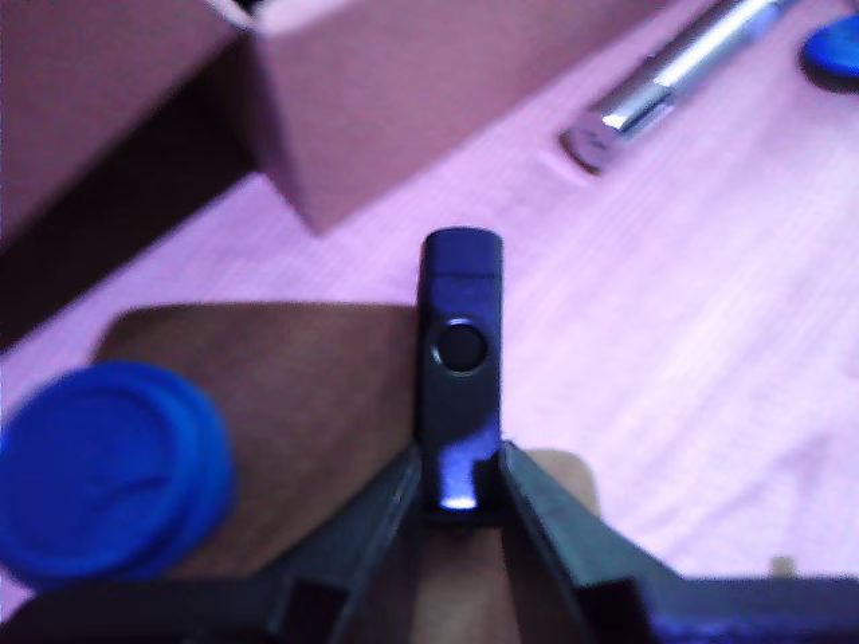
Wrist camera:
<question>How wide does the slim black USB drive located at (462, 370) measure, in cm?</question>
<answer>About 1.8cm.</answer>
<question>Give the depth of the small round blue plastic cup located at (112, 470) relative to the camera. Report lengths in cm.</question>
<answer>About 9.4cm.</answer>
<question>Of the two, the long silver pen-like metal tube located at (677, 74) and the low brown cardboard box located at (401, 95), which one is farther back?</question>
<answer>The long silver pen-like metal tube.</answer>
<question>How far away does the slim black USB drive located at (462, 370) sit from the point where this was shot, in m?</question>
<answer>About 0.135m.</answer>
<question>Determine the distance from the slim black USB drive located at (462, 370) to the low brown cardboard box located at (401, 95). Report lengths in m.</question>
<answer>About 0.061m.</answer>
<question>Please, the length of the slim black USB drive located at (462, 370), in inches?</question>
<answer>About 2.7in.</answer>
